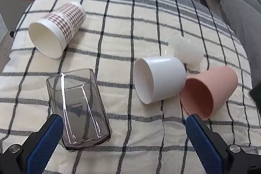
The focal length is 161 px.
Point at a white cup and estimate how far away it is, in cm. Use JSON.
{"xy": [159, 78], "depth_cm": 20.9}
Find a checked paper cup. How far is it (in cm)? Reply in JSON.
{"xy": [58, 27], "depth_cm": 22.0}
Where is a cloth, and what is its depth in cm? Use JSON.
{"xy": [126, 155], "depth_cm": 21.0}
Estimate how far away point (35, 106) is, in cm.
21.6
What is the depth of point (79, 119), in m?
0.187
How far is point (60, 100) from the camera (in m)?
0.200
